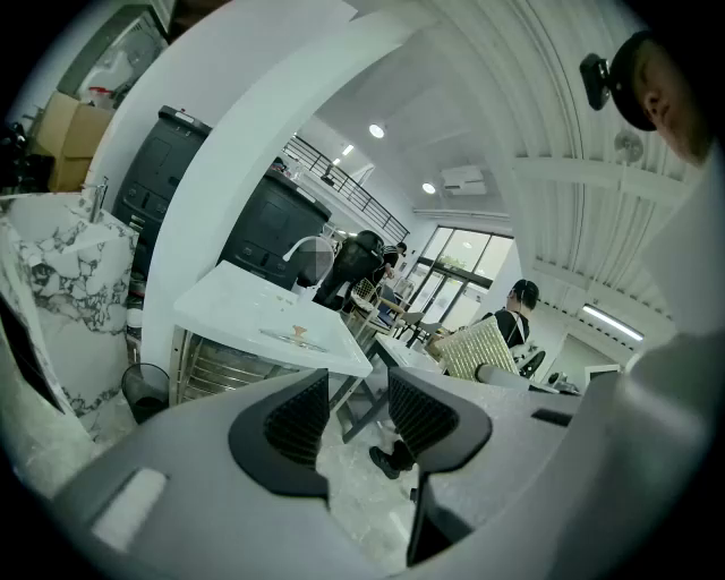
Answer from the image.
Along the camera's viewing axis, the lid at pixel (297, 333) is 28.5 in out.
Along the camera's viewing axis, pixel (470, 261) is 235.7 in out.
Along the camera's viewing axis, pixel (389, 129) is 174.1 in out.
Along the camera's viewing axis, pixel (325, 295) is 61.5 in out.
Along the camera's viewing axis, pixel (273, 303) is 30.4 in out.
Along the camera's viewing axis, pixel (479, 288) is 213.6 in out.
